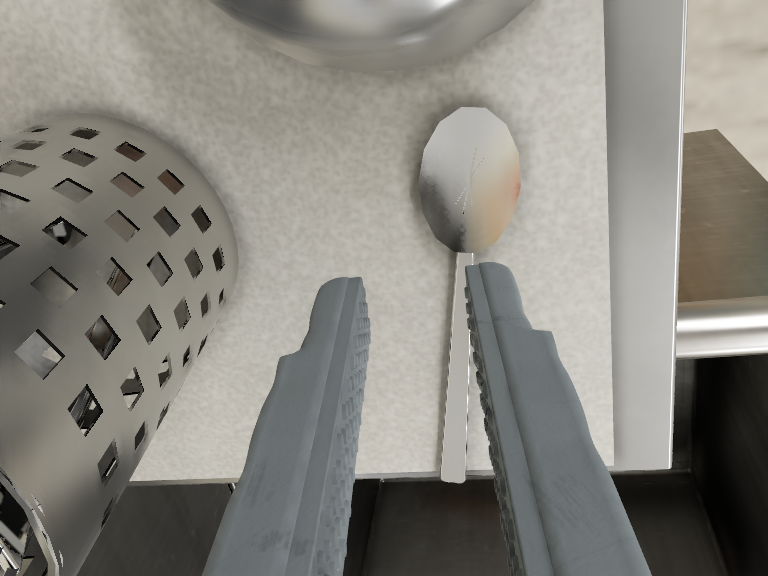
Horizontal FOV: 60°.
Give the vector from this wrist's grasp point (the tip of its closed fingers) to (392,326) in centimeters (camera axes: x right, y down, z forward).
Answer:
(-0.5, 1.2, 9.6)

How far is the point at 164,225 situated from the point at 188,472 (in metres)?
0.136

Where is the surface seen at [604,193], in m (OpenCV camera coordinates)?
(0.074, -0.032, 0.222)

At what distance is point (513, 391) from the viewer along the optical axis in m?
0.109

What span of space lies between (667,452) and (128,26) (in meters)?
0.265

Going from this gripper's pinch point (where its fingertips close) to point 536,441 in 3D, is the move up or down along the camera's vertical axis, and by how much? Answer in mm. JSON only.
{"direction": "down", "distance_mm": 19}

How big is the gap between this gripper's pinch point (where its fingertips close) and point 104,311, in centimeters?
7.9

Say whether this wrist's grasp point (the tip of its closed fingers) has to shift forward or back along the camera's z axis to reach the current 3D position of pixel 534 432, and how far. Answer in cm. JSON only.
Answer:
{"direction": "back", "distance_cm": 6.9}

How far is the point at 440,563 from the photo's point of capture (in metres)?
0.885

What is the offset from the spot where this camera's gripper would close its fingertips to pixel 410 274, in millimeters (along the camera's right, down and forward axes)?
(2, -8, 82)

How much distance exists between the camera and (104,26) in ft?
0.712

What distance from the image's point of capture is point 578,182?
0.727 feet

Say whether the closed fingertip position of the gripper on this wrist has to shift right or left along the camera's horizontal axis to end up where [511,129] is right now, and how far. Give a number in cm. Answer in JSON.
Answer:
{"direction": "right", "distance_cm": 3.3}

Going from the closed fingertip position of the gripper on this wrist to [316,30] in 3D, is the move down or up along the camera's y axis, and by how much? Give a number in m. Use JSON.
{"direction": "up", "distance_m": 0.069}

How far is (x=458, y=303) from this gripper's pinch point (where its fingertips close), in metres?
0.083

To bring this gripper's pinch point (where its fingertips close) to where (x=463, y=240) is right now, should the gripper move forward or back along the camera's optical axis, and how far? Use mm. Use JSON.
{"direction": "forward", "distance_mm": 65}

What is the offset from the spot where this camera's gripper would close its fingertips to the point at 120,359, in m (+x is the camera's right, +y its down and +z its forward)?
(-0.076, 0.015, 0.001)

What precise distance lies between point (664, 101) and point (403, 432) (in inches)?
6.58

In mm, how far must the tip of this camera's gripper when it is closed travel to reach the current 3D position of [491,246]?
80

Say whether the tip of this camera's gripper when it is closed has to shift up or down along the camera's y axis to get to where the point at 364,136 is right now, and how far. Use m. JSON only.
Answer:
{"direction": "up", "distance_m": 0.055}
